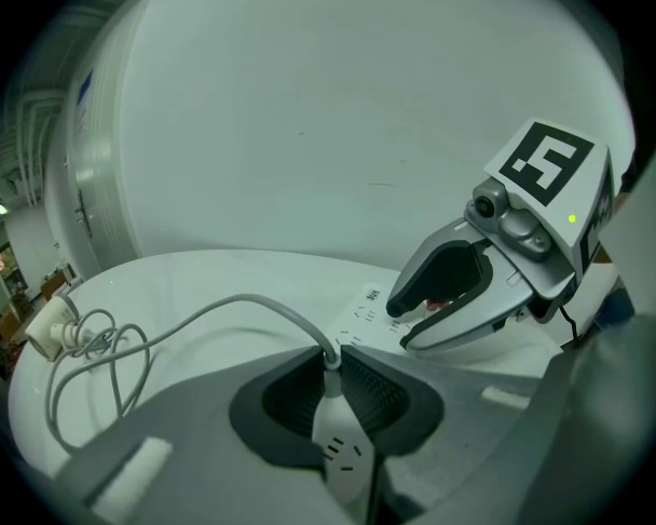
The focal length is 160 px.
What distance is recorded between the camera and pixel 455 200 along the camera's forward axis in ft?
0.921

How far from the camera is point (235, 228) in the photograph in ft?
1.183

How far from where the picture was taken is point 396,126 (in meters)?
0.233

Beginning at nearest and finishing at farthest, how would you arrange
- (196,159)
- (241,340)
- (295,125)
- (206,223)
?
(241,340) < (295,125) < (196,159) < (206,223)

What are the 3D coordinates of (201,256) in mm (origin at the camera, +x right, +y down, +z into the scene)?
(-309, -15, 341)

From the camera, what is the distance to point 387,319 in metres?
0.170

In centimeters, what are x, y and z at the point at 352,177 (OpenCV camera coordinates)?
(4.6, -16.1, 28.9)

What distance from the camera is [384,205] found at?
308 millimetres

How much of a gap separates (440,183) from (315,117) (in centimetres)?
27.1

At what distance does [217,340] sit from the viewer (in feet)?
0.533

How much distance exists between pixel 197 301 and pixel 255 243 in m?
0.197

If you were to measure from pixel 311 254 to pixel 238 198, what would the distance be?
0.208m

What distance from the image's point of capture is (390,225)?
32.6 cm

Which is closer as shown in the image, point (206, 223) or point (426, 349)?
point (426, 349)

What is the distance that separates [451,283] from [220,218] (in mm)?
457

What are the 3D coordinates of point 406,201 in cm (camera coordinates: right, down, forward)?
(15.6, -12.3, 29.8)

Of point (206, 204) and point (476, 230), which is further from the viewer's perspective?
point (206, 204)

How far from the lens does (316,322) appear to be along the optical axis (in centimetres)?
19.9

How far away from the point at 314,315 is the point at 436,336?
148 mm

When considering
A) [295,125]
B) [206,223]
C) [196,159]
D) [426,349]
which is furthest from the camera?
[206,223]

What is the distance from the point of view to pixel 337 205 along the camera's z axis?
0.318m

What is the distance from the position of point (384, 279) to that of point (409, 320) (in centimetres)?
12.9

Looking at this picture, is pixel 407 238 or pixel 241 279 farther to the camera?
pixel 407 238
